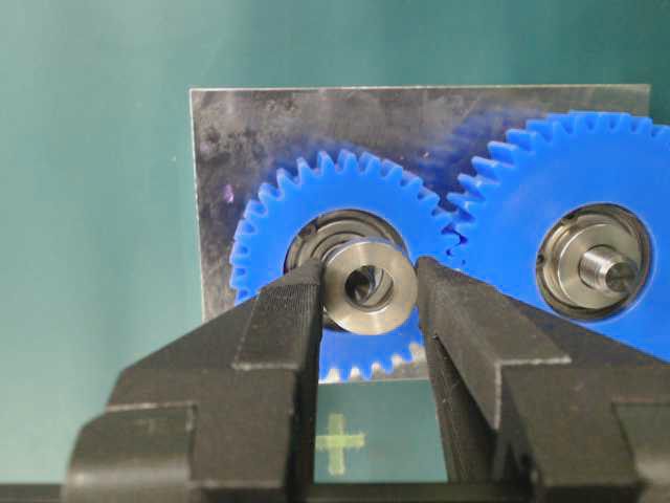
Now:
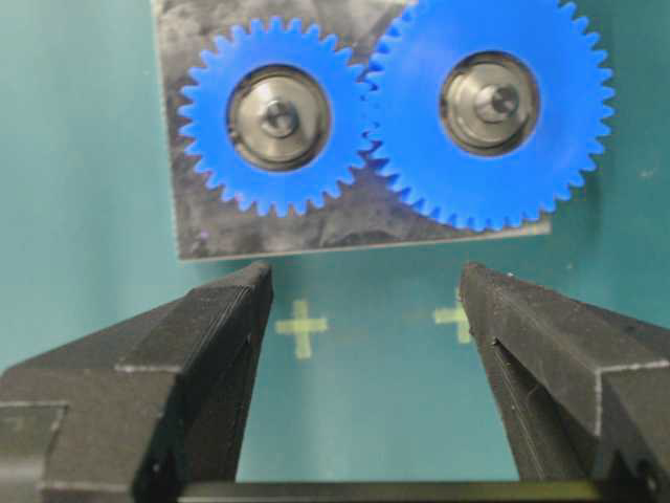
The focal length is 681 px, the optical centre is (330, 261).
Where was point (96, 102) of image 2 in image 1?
[112, 193]
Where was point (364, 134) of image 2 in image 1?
hidden
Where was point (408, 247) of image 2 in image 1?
hidden
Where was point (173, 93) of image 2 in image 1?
[209, 204]
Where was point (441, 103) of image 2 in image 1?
[539, 257]
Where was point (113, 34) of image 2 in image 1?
[134, 115]
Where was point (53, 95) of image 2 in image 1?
[61, 185]
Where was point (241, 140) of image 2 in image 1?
hidden
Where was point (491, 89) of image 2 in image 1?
[604, 257]
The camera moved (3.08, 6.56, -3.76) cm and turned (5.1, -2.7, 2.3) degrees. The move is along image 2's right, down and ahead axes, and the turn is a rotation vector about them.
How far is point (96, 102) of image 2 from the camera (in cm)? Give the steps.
Match in image 1: (112, 193)
Lens distortion: small
Corrected for the turn = (112, 193) rotated by (-5.1, 2.7, -2.3) degrees = (146, 262)
Parallax in y = 262 - 102 = 160 px
Pixels from centre = 262 - 261 = 1 px
Depth = (focal length * move down - pixels from centre * move ahead) / parallax = (681 * 6.56 - 1 * (-3.76)) / 160 = (4467.36 - (-3.76)) / 160 = 4471.12 / 160 = 27.9 cm
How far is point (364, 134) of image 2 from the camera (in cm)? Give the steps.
Match in image 1: hidden, so can't triangulate
Estimated depth: about 22.5 cm
